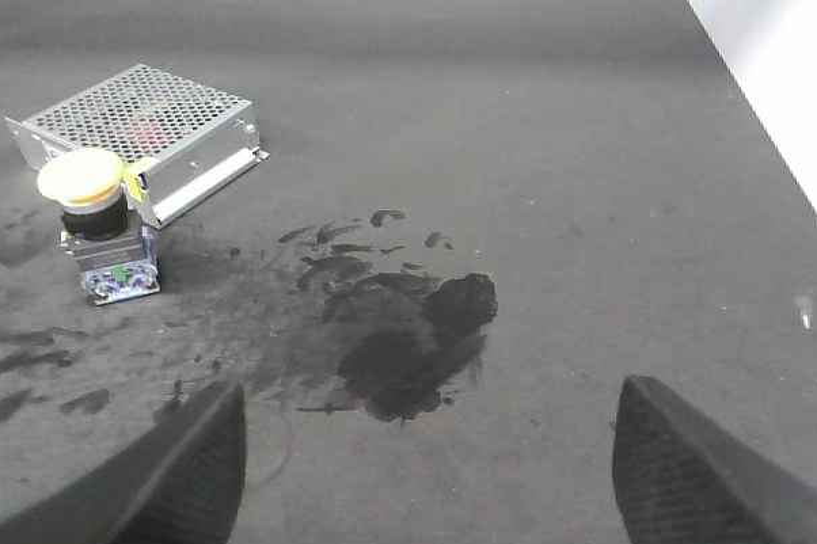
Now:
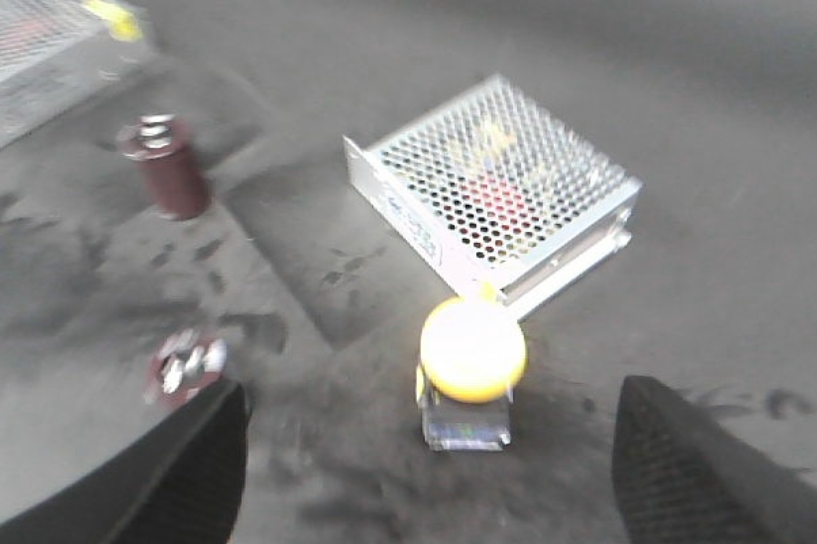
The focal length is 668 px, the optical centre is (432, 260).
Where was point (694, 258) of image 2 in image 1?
[318, 155]
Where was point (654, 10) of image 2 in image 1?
[288, 31]
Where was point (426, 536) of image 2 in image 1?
[93, 356]
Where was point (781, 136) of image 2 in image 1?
[382, 81]
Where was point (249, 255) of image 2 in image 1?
out of view
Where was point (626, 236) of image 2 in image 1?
[266, 152]
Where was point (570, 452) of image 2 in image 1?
[219, 280]
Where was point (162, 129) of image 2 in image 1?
out of view
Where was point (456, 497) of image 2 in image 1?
[121, 328]
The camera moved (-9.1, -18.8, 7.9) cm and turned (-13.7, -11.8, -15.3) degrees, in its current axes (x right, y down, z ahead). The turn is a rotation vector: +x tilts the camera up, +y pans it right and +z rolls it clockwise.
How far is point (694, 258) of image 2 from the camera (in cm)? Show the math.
Match in image 1: (318, 155)
Lens distortion: small
Corrected for the turn = (318, 155) rotated by (13.7, 11.8, 15.3) degrees = (508, -25)
Shift in y = -25 − 258 = -283 px
Pixels from centre = -25 − 260 = -285 px
Depth = (focal length × move down − pixels from centre × move ahead) / shift = (668 × (-18.8) − (-285) × 7.9) / (-283) = (-12558.4 − (-2251.5)) / (-283) = -10306.9 / (-283) = 36.4 cm
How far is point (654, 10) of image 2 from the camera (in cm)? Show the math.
Match in image 1: (288, 31)
Lens distortion: small
Corrected for the turn = (288, 31) rotated by (13.7, 11.8, 15.3) degrees = (513, -177)
Shift in y = -177 − 10 = -187 px
Pixels from centre = -177 − 260 = -437 px
Depth = (focal length × move down − pixels from centre × move ahead) / shift = (668 × (-18.8) − (-437) × 7.9) / (-187) = (-12558.4 − (-3452.3)) / (-187) = -9106.1 / (-187) = 48.7 cm
